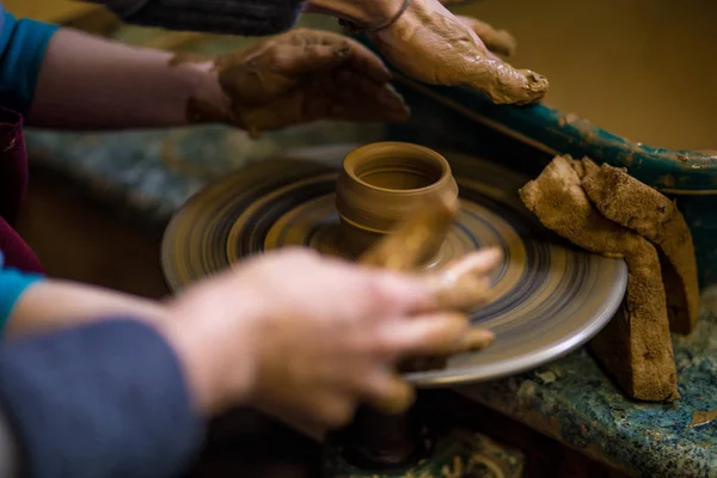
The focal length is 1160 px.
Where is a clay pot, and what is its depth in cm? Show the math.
Location: (387, 191)
Edge pixels: (341, 225), (439, 154)
Size in pixels = √((439 − 341)² + (225 − 154)²) = 121 px
Actual size ≈ 7.9 cm
Depth = focal length × actual size ÷ size in pixels = 1160 × 7.9 ÷ 121 = 75.7 cm
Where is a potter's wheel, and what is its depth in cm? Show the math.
Location: (488, 216)
Edge pixels: (190, 202), (617, 302)
Size in pixels = √((617 − 190)² + (302 − 202)²) = 439 px
Actual size ≈ 30.2 cm
Depth = focal length × actual size ÷ size in pixels = 1160 × 30.2 ÷ 439 = 79.8 cm
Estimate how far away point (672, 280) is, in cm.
82.6
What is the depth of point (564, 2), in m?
1.03
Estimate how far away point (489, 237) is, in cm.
81.3
